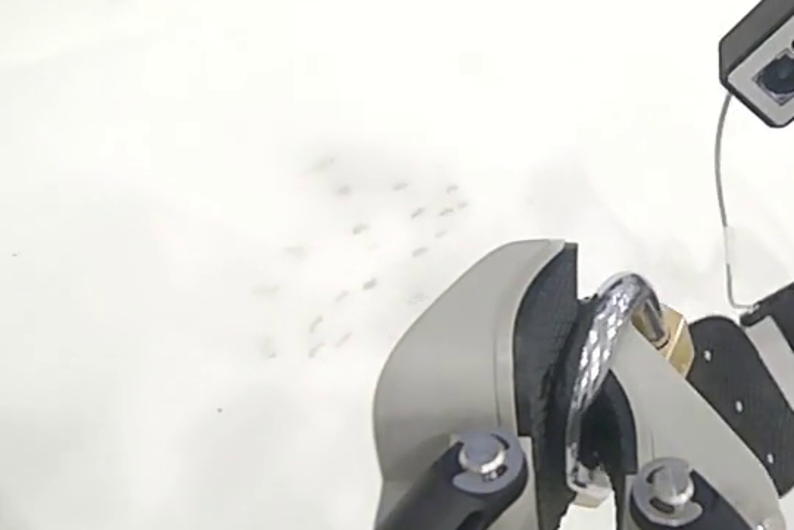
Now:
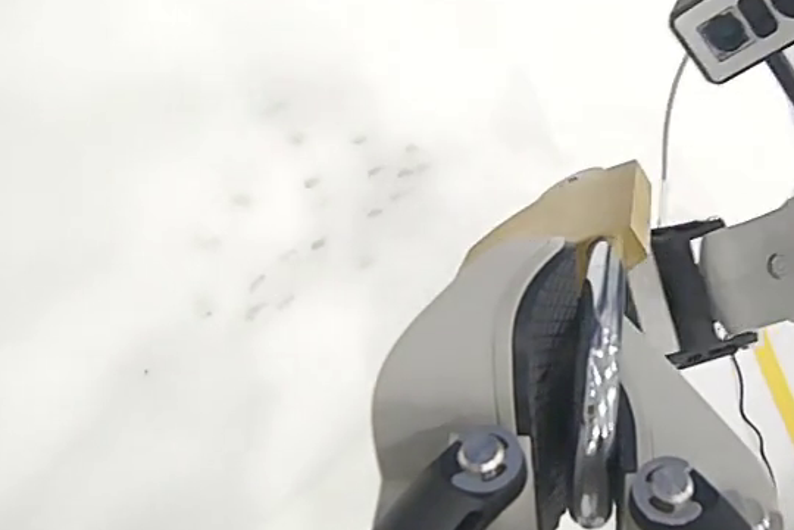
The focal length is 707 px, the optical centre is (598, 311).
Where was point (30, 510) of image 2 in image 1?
out of view
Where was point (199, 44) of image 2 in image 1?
[248, 117]
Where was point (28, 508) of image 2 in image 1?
out of view
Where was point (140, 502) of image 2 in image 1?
out of view
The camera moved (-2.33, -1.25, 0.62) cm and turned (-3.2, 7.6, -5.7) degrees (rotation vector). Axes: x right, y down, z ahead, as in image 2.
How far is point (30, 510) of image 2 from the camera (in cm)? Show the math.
Same point in image 1: out of view, so can't triangulate
Estimated depth ≈ 20.5 cm
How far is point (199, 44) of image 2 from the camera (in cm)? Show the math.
Same point in image 1: (248, 117)
Lens distortion: too large to triangulate
Estimated depth ≈ 25.1 cm
